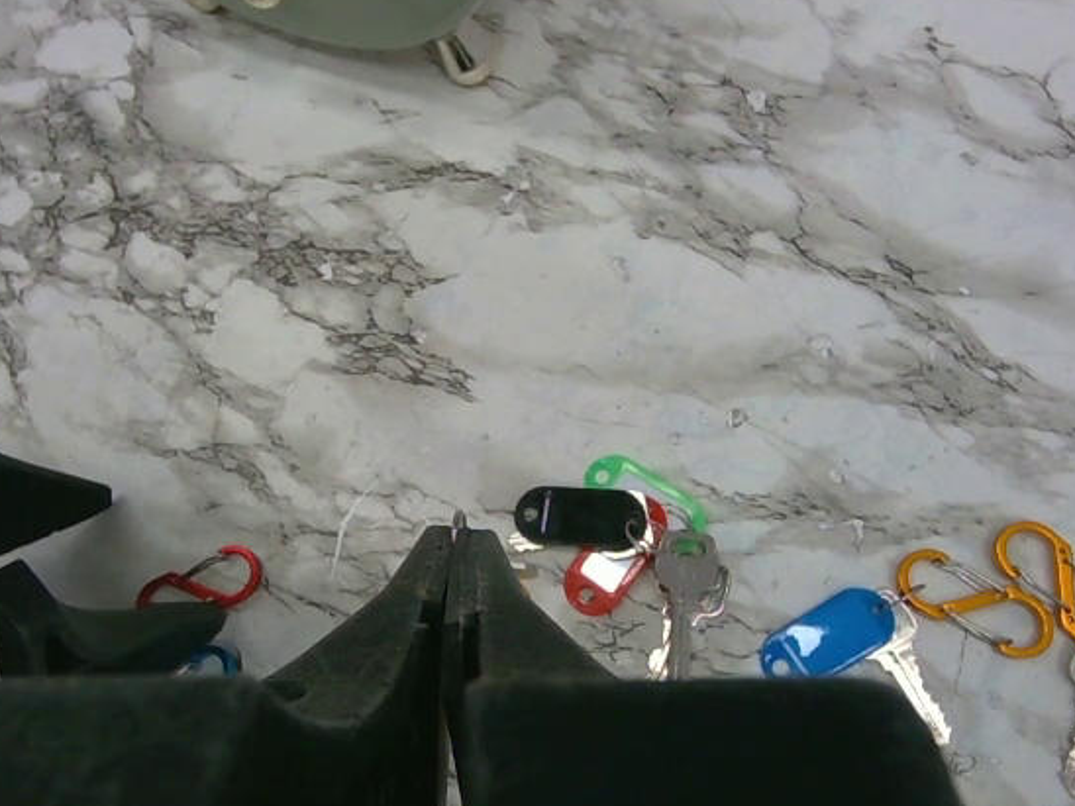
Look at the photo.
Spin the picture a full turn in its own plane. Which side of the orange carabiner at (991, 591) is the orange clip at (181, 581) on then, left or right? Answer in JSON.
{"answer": "left"}

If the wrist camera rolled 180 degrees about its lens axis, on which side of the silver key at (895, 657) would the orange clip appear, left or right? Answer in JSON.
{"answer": "right"}

